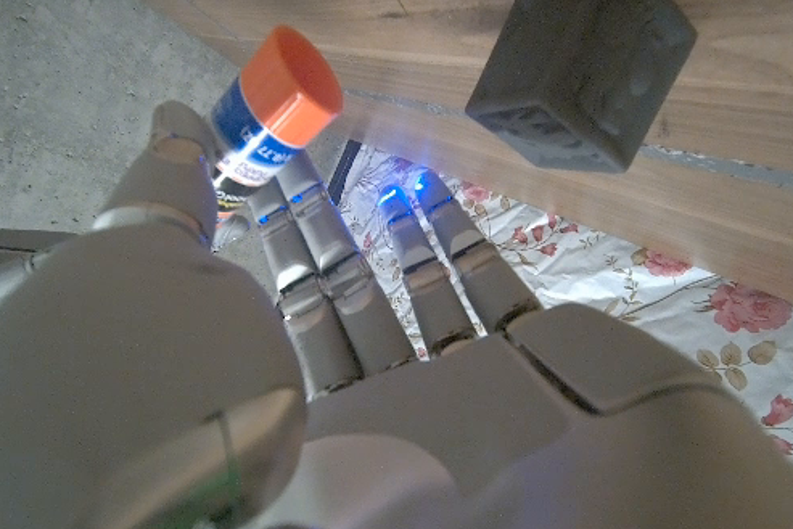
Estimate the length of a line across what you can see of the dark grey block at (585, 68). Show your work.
Real size ≈ 7.1 cm
Edges: (503, 27), (660, 106)
Size in the image = √((660 - 503)² + (106 - 27)²) = 176 px
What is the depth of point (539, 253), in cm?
53.0
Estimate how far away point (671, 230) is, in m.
0.34
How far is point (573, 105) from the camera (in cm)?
13.1
